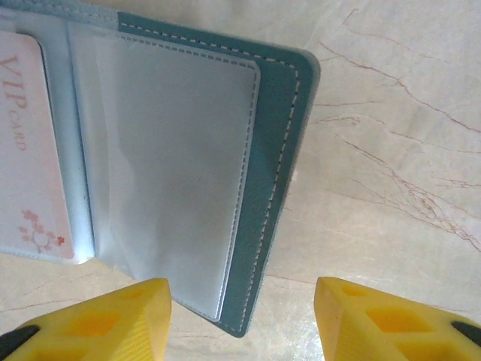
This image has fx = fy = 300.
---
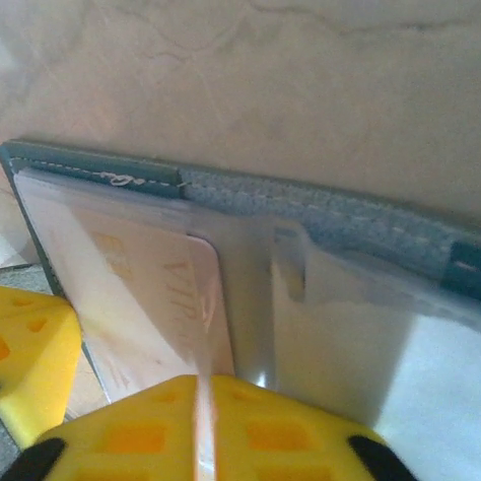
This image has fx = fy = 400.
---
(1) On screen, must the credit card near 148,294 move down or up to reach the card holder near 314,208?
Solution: Up.
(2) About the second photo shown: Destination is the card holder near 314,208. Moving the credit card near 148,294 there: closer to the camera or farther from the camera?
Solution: Closer.
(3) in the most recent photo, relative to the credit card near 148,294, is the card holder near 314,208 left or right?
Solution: Right.
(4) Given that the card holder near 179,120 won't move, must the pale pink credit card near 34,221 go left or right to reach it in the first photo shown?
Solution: Right.
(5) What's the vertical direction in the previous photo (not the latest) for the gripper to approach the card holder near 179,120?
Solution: Up.
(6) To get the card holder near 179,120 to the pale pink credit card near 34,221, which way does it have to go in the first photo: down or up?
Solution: Down.
